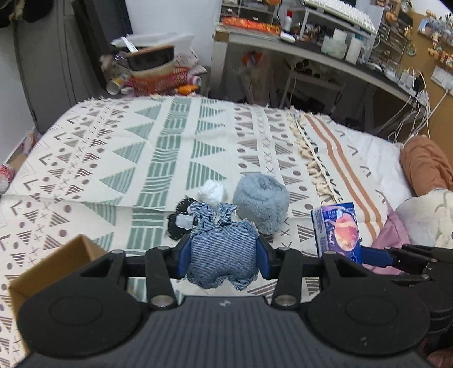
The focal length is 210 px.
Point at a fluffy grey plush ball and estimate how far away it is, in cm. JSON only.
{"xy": [262, 202], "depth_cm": 28.2}
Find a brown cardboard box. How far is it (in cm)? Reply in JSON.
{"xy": [57, 262], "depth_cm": 17.8}
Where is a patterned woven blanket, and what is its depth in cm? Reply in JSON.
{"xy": [158, 147], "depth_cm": 43.6}
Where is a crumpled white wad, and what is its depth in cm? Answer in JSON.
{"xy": [212, 192], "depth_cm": 33.1}
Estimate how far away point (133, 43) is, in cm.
57.5
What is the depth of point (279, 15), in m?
0.645
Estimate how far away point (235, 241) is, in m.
0.134
